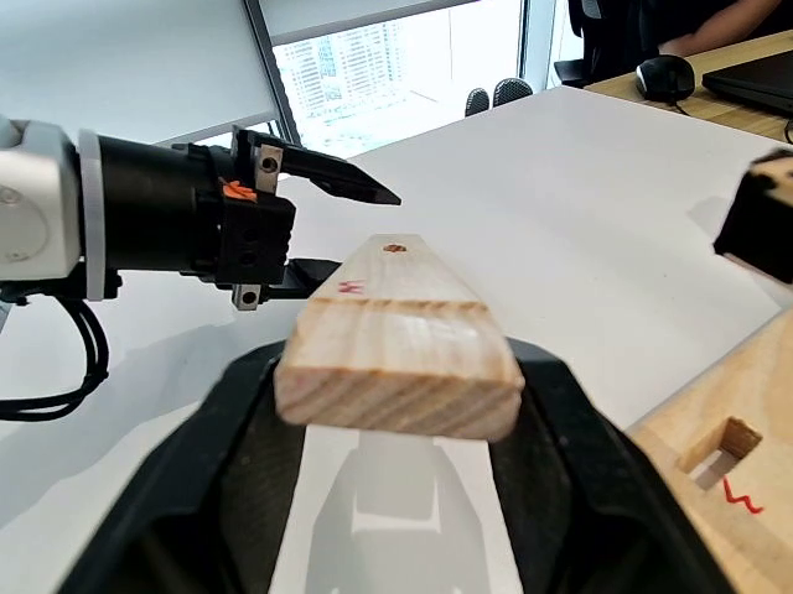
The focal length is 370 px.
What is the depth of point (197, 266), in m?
0.154
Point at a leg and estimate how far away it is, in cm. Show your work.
Location: (397, 323)
Endpoints: (295, 324), (507, 344)
Size in pixels = √((507 - 295)² + (344 - 324)²) = 213 px
Physical size ≈ 4.1 cm
Depth = focal length × physical size / size in pixels = 370 × 4.1 / 213 = 7.1 cm
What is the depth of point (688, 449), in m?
0.151
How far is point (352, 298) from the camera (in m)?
0.079
